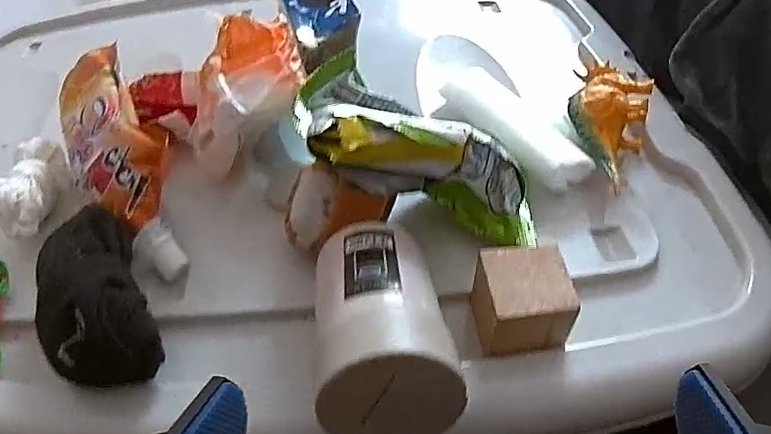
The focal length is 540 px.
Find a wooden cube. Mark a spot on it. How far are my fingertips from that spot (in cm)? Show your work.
Where the fingertips would meet: pixel (468, 376), depth ≈ 12.9 cm
Wooden cube: pixel (525, 304), depth ≈ 21.5 cm
Ahead = object depth - fingertip depth = 21.5 - 12.9 = 8.6 cm
Right of the fingertips ≈ 2.4 cm
Down from the fingertips ≈ -0.6 cm
Straight-line distance = √(ahead² + right² + down²) = √(8.6² + 2.4² + (-0.6)²) = 8.9 cm
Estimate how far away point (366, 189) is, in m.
0.24
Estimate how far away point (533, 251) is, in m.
0.23
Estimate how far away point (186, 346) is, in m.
0.22
